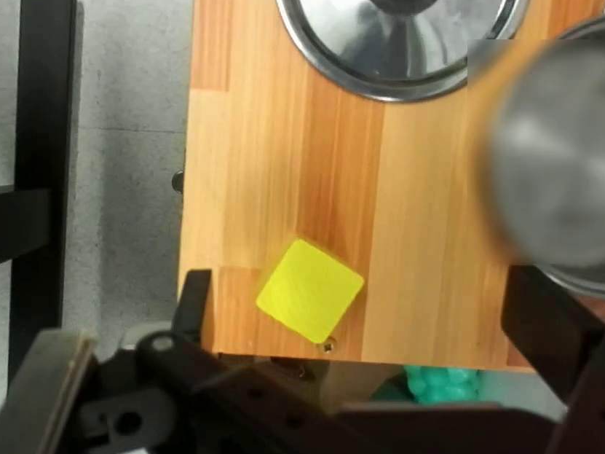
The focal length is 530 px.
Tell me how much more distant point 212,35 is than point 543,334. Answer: 6.7 cm
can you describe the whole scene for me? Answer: a wooden surface is seen from above, with a yellow block near its front edge and shiny round metal items towards the top and right, one of them blurry. dark gripper parts show along the bottom of the view. there's a grey floor and a black frame off to the left, and something bumpy and teal below the edge of the wood.
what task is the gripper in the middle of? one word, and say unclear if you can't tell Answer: unclear
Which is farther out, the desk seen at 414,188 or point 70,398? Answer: The desk seen at 414,188
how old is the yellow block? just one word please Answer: unknown
